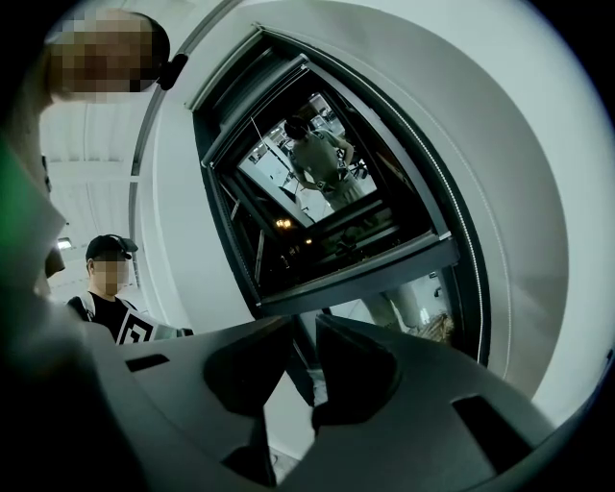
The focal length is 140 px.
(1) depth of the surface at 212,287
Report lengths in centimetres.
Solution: 48.4
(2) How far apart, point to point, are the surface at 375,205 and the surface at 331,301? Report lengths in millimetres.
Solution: 770
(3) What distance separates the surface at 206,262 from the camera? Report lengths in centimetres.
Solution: 50.2
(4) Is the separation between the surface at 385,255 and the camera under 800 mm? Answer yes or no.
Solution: yes
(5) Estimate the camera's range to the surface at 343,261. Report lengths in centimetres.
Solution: 75.5
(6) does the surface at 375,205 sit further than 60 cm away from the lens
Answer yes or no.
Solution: yes
